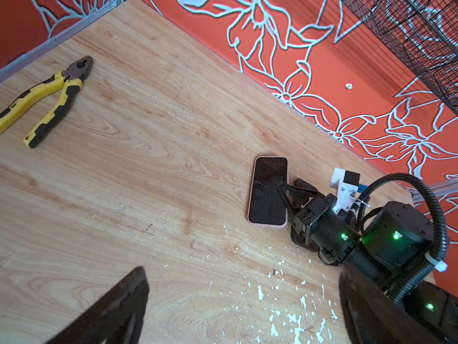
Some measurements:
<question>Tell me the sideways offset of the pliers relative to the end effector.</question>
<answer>Left by 26.9 centimetres.</answer>
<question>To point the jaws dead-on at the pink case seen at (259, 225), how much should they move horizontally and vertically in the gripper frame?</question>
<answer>Right by 4.2 centimetres, down by 17.9 centimetres.</answer>
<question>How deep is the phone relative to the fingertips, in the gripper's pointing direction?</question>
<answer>~25.5 centimetres.</answer>
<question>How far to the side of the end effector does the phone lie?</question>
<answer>Right by 5.9 centimetres.</answer>
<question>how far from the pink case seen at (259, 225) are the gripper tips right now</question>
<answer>~29.2 centimetres.</answer>
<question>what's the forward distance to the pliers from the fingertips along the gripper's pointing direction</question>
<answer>~27.3 centimetres.</answer>
